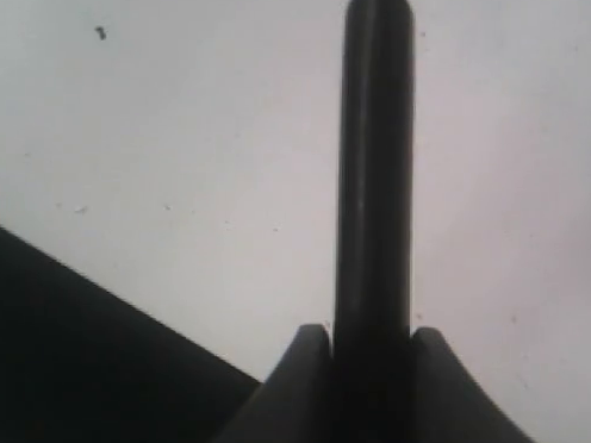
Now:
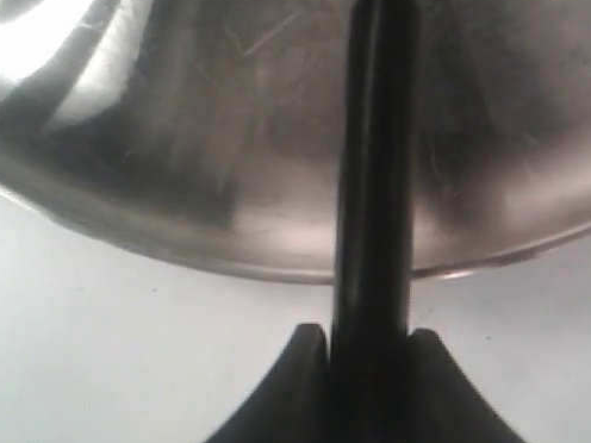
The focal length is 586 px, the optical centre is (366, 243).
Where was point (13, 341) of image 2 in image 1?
out of view
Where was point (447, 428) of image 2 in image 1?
on the gripper
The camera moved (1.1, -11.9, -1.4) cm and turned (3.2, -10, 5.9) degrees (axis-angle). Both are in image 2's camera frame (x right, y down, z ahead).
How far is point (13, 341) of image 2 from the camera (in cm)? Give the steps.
In image 1: out of view, so can't triangulate
Depth by eye ≈ 16.7 cm
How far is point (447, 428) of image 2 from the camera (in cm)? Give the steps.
In image 1: it moves with the camera, so can't triangulate
Depth by eye ≈ 8.2 cm
